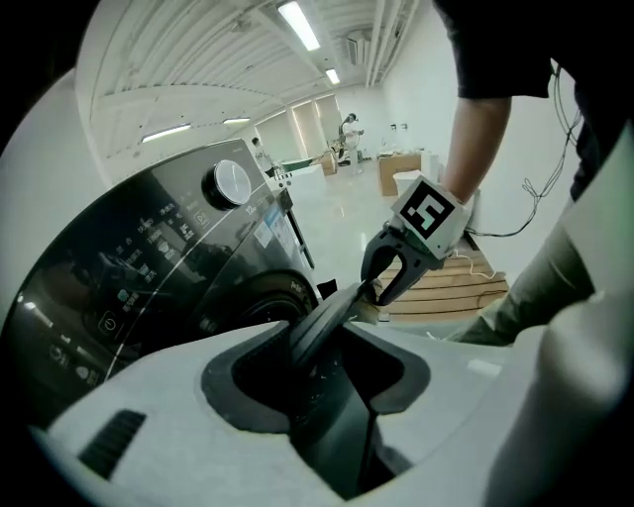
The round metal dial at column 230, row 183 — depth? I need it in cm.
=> The camera is separated from the round metal dial at column 230, row 183 by 16.5 cm.
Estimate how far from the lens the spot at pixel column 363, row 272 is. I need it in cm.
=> The spot at pixel column 363, row 272 lies at roughly 26.4 cm from the camera.
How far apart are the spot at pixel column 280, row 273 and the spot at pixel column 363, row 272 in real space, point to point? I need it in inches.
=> The distance of the spot at pixel column 280, row 273 from the spot at pixel column 363, row 272 is about 6.2 in.
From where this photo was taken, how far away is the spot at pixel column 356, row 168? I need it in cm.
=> The spot at pixel column 356, row 168 sits 384.0 cm from the camera.
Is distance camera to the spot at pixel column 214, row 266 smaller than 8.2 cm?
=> nope
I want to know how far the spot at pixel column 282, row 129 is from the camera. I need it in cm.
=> The spot at pixel column 282, row 129 is at a depth of 453.4 cm.
